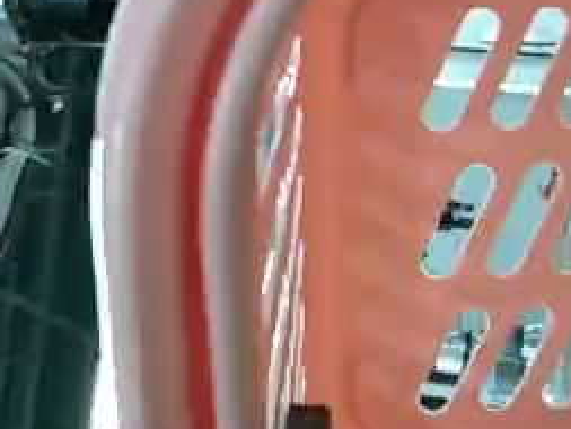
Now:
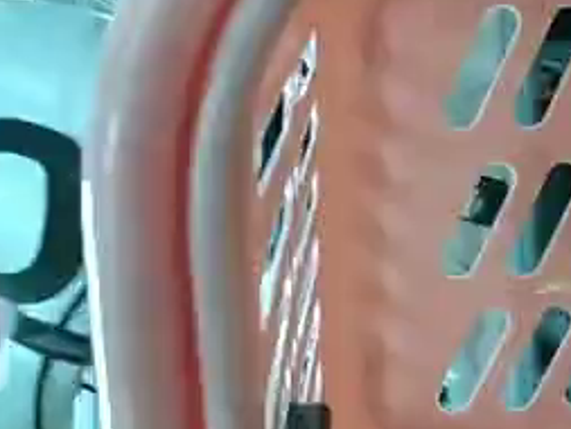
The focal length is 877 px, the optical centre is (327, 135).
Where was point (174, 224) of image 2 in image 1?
moved
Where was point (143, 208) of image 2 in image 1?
moved
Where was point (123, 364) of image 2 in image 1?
moved
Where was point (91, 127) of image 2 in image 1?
moved
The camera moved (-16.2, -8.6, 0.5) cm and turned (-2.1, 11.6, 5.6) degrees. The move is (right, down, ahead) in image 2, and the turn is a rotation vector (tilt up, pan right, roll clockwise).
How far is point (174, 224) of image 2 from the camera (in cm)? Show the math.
Same point in image 1: it moved, so can't triangulate
Estimated depth ≈ 7.9 cm
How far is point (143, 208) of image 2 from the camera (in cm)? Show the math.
Same point in image 1: it moved, so can't triangulate
Estimated depth ≈ 7.8 cm
